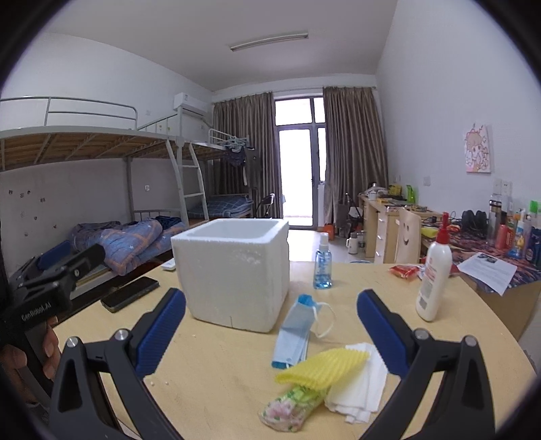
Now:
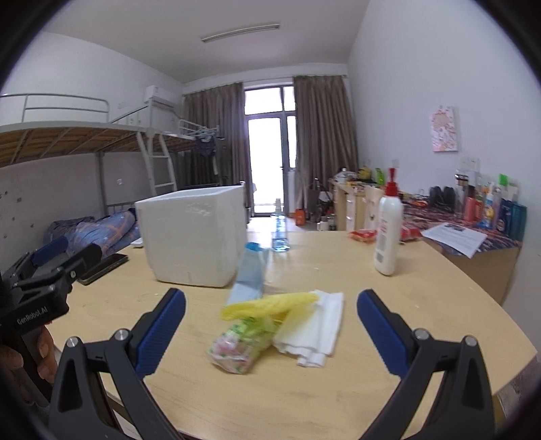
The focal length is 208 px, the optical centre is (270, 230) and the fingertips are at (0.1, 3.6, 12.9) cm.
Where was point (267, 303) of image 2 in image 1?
[328, 376]
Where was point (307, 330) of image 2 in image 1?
[357, 389]
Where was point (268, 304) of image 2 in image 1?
[329, 377]
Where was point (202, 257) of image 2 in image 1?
[248, 303]
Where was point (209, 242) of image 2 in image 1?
[256, 290]
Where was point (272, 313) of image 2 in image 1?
[331, 384]
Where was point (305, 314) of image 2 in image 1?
[354, 371]
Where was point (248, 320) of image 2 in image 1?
[305, 388]
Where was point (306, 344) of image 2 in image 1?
[355, 404]
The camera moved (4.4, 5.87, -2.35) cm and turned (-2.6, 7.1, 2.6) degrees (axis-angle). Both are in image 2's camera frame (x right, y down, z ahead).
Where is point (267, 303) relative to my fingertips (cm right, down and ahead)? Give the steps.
Same point in image 1: (328, 376)
Lens distortion: too large to triangulate
Estimated depth ≈ 20.0 cm
Right of the camera ≈ -0.3 cm
Down from the camera ≈ 7.3 cm
Offset = (right, down, depth) - fingertips = (-0.3, 7.3, 20.0) - (0.1, 3.6, 12.9) = (-0.4, 3.7, 7.1) cm
Would the fingertips close on that exact spot? no
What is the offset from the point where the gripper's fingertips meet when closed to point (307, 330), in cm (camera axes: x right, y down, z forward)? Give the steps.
Same point in image 1: (357, 389)
Lens distortion: too large to triangulate
Estimated depth ≈ 21.9 cm
Right of the camera ≈ 4.3 cm
Down from the camera ≈ 11.6 cm
Offset = (right, down, depth) - fingertips = (4.3, 11.6, 21.9) - (0.1, 3.6, 12.9) = (4.2, 8.0, 9.0) cm
Would the fingertips close on that exact spot? no
